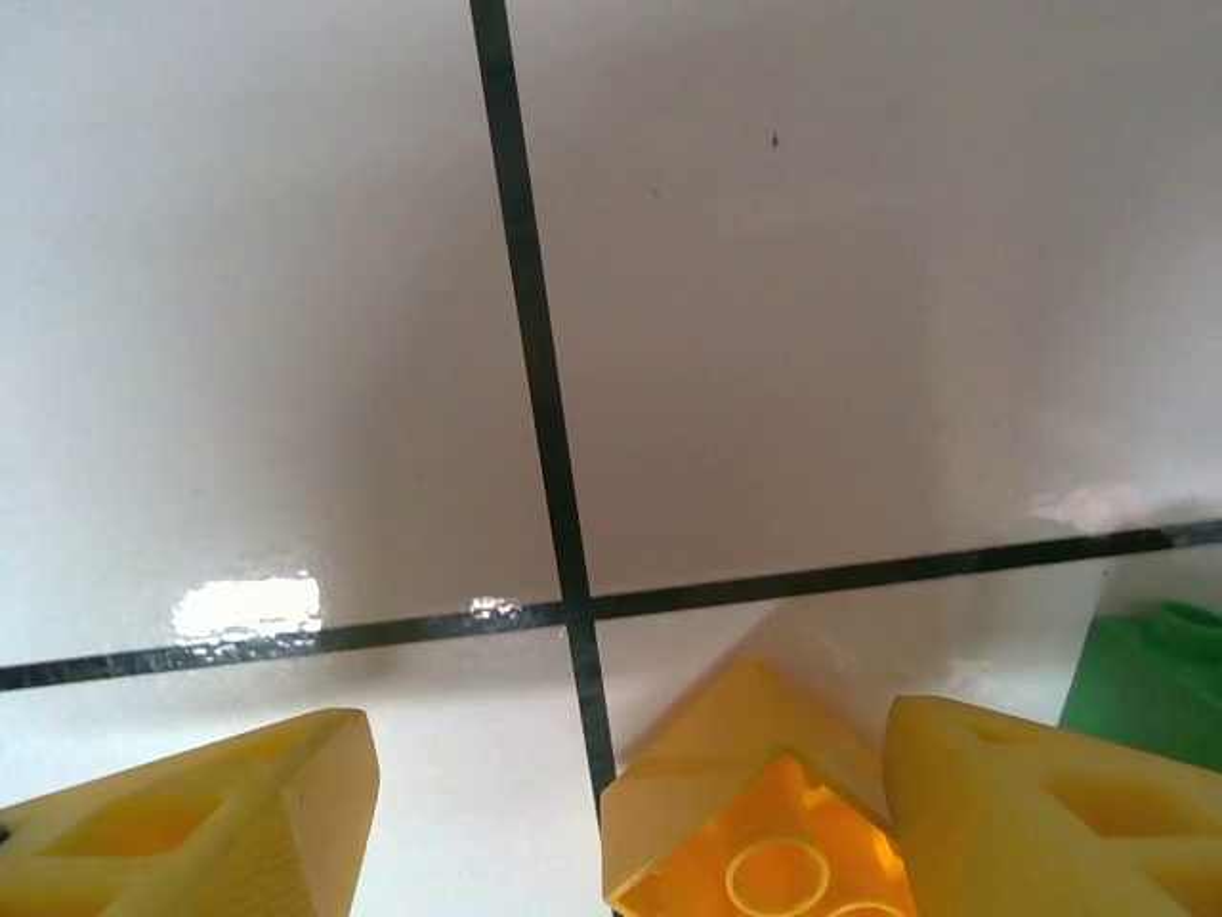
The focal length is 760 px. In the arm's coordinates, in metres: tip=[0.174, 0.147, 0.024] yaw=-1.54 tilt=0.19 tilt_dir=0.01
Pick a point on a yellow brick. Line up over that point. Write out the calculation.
Yellow brick: at (757, 851)
Where the gripper would land: (624, 669)
Offset right in the picture ≈ 0.016 m
Offset up in the picture ≈ -0.012 m
Picture right, in the arm's axes = (cos(yaw), sin(yaw)) = (cos(-1.54), sin(-1.54)) = (0.031, -1.000)
Picture up, in the arm's axes = (-sin(yaw), cos(yaw)) = (1.000, 0.031)
Move = offset right × picture right + offset up × picture up = 0.016 × (0.031, -1.000) + (-0.012) × (1.000, 0.031) = (-0.012, -0.016) m
Goal = tip + move = (0.174, 0.147) + (-0.012, -0.016) = (0.162, 0.131) m
Distance to move = √((-0.012)² + (-0.016)²) = 0.02000 m
Lined up before the move (within 0.02 m)? 0.02000 ≥ 0.02, so no
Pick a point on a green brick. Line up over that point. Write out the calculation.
Green brick: at (1152, 679)
Where the gripper would land: (624, 669)
Offset right in the picture ≈ 0.069 m
Offset up in the picture ≈ 0.004 m
Picture right, in the arm's axes = (cos(yaw), sin(yaw)) = (cos(-1.54), sin(-1.54)) = (0.031, -1.000)
Picture up, in the arm's axes = (-sin(yaw), cos(yaw)) = (1.000, 0.031)
Move = offset right × picture right + offset up × picture up = 0.069 × (0.031, -1.000) + 0.004 × (1.000, 0.031) = (0.006, -0.069) m
Goal = tip + move = (0.174, 0.147) + (0.006, -0.069) = (0.180, 0.078) m
Distance to move = √(0.006² + (-0.069)²) = 0.069 m
Lined up before the move (within 0.02 m)? 0.069 ≥ 0.02, so no
